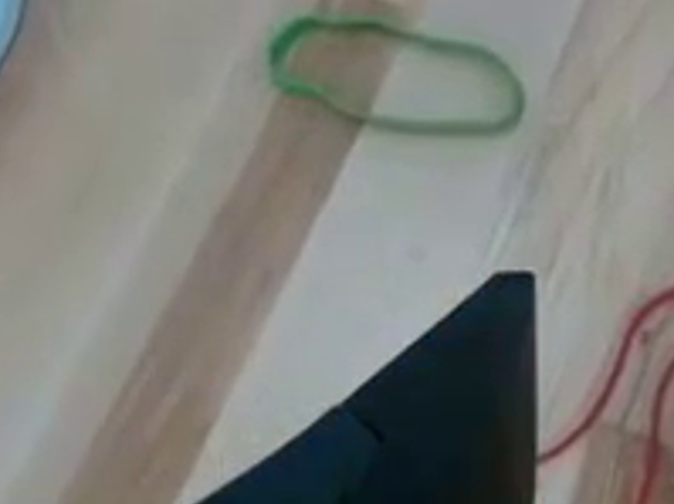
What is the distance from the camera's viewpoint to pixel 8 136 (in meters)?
0.347

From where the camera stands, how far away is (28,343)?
331 millimetres

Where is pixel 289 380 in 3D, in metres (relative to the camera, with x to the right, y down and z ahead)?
(-0.011, 0.034, 0.307)

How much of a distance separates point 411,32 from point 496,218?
62 mm

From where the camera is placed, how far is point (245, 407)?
309 millimetres

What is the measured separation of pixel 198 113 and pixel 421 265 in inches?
3.24

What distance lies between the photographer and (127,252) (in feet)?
1.079

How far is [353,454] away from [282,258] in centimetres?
24.5

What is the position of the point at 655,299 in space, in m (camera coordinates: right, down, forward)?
(0.084, 0.013, 0.282)

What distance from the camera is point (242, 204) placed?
0.322 m

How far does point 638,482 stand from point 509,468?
20.7 centimetres

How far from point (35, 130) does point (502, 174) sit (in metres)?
0.141

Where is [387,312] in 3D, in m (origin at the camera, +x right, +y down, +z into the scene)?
(0.015, 0.016, 0.303)

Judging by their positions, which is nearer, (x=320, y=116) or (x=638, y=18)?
(x=638, y=18)

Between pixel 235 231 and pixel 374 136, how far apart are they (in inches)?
1.85

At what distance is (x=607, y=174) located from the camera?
0.960 ft

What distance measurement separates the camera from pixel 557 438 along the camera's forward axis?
0.283 meters

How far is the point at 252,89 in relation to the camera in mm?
328

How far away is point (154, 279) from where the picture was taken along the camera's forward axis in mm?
325
